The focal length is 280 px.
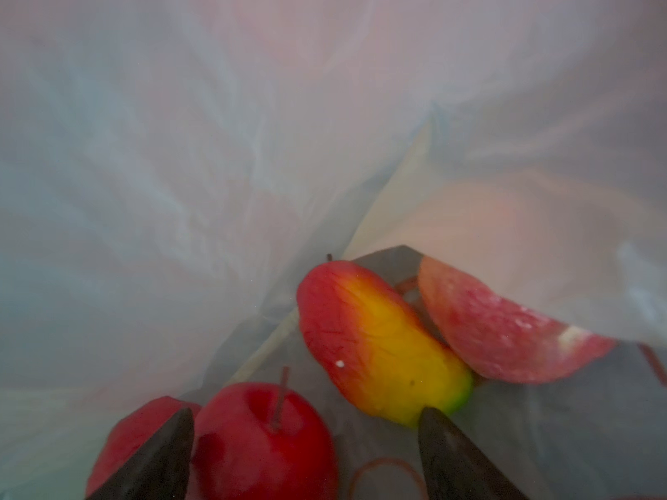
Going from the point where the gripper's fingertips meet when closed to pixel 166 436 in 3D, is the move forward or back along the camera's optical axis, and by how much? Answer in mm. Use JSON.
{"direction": "back", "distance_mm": 22}

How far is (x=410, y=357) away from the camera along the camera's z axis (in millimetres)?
105

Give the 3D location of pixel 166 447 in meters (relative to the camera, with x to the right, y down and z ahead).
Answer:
(-0.044, 0.049, 0.069)

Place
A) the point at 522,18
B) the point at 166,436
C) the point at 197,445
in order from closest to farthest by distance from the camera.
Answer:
the point at 166,436
the point at 197,445
the point at 522,18

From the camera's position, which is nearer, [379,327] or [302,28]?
[379,327]

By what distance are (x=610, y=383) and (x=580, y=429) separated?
17 mm

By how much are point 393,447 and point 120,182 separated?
28.7 centimetres

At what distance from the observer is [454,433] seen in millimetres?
80

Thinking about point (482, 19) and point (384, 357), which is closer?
point (384, 357)

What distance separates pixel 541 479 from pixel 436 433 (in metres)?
0.04

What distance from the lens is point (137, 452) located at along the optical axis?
0.06 m

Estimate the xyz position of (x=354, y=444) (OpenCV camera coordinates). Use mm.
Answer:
(8, 80, 123)

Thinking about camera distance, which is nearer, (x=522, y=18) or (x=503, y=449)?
(x=503, y=449)

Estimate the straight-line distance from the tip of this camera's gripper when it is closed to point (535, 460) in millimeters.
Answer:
75

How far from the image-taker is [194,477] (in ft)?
0.28

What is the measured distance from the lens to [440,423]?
84 millimetres

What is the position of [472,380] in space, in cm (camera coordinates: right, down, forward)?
(5.2, 4.7, 11.2)

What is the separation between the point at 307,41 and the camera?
232mm

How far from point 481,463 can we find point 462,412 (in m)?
0.04

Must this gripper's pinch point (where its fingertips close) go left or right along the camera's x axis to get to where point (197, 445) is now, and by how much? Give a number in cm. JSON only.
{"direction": "left", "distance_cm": 3.8}

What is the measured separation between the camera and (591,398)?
9.9 cm

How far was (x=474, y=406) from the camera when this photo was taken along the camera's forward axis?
111 millimetres

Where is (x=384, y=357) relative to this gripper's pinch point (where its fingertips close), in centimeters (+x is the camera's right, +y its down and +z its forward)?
(2.7, -1.6, 1.0)

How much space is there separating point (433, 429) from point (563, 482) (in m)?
0.04

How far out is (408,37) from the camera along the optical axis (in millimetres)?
217

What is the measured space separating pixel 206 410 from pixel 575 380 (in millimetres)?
132

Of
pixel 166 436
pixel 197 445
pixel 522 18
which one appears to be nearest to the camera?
pixel 166 436
